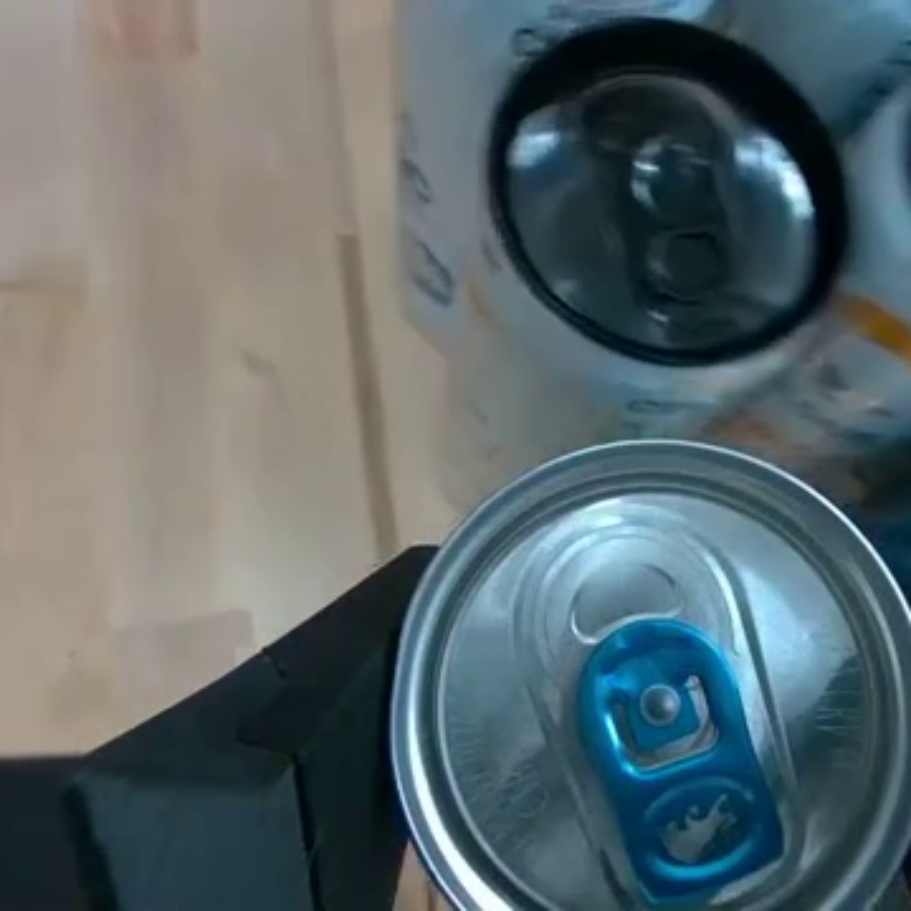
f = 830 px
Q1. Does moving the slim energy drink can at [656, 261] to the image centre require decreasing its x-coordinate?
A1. Yes.

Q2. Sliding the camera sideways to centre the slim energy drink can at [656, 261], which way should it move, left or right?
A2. Right.

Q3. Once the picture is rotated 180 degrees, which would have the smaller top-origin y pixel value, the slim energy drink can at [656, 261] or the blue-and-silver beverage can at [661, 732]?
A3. The blue-and-silver beverage can.

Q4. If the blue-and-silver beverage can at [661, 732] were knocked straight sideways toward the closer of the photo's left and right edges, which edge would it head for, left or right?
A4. Right.

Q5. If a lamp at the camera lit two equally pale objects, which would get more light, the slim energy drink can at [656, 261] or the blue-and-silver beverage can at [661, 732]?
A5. The blue-and-silver beverage can.

